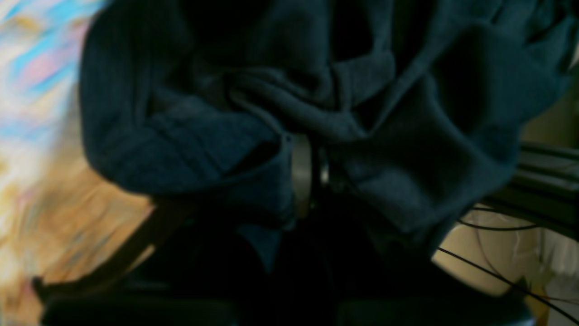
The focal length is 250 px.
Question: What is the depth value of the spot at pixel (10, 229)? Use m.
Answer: Roughly 0.088 m from the viewpoint.

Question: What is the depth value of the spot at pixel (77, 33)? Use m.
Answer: Roughly 0.082 m from the viewpoint.

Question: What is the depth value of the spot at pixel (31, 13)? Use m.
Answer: Roughly 0.078 m from the viewpoint.

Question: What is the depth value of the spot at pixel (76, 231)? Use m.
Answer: Roughly 0.094 m from the viewpoint.

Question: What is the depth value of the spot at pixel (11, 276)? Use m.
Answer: Roughly 0.091 m from the viewpoint.

